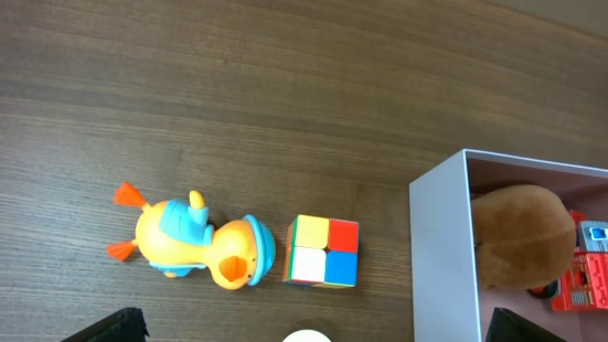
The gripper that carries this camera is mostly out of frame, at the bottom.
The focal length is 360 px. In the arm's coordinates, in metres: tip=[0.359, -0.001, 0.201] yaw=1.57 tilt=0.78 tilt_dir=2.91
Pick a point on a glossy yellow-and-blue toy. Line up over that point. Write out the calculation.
Glossy yellow-and-blue toy: at (181, 244)
Going straight down, the gripper lands at: (259, 314)
Error right in the image ≈ -0.061 m
Error up in the image ≈ 0.047 m
Image right, in the arm's axes = (cos(yaw), sin(yaw)) = (cos(1.57), sin(1.57)) = (0.001, 1.000)
Image up, in the arm's axes = (-sin(yaw), cos(yaw)) = (-1.000, 0.001)
Move = error right × image right + error up × image up = -0.061 × (0.001, 1.000) + 0.047 × (-1.000, 0.001) = (-0.047, -0.061) m
Target = tip + move = (0.359, -0.001) + (-0.047, -0.061) = (0.312, -0.062) m
Distance to move = √((-0.047)² + (-0.061)²) = 0.077 m
Already lined up (within 0.02 m)? 0.077 ≥ 0.02, so no
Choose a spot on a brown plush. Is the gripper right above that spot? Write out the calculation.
Brown plush: at (522, 221)
Going straight down, the gripper lands at: (259, 314)
Error right in the image ≈ 0.199 m
Error up in the image ≈ 0.073 m
Image right, in the arm's axes = (cos(yaw), sin(yaw)) = (cos(1.57), sin(1.57)) = (0.001, 1.000)
Image up, in the arm's axes = (-sin(yaw), cos(yaw)) = (-1.000, 0.001)
Move = error right × image right + error up × image up = 0.199 × (0.001, 1.000) + 0.073 × (-1.000, 0.001) = (-0.073, 0.199) m
Target = tip + move = (0.359, -0.001) + (-0.073, 0.199) = (0.286, 0.198) m
Distance to move = √((-0.073)² + 0.199²) = 0.212 m
Lined up (within 0.02 m)? 0.212 ≥ 0.02, so no
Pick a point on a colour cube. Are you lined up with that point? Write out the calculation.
Colour cube: at (321, 242)
Going straight down, the gripper lands at: (259, 314)
Error right in the image ≈ 0.040 m
Error up in the image ≈ 0.054 m
Image right, in the arm's axes = (cos(yaw), sin(yaw)) = (cos(1.57), sin(1.57)) = (0.001, 1.000)
Image up, in the arm's axes = (-sin(yaw), cos(yaw)) = (-1.000, 0.001)
Move = error right × image right + error up × image up = 0.040 × (0.001, 1.000) + 0.054 × (-1.000, 0.001) = (-0.054, 0.040) m
Target = tip + move = (0.359, -0.001) + (-0.054, 0.040) = (0.305, 0.039) m
Distance to move = √((-0.054)² + 0.040²) = 0.067 m
Lined up (within 0.02 m)? 0.067 ≥ 0.02, so no
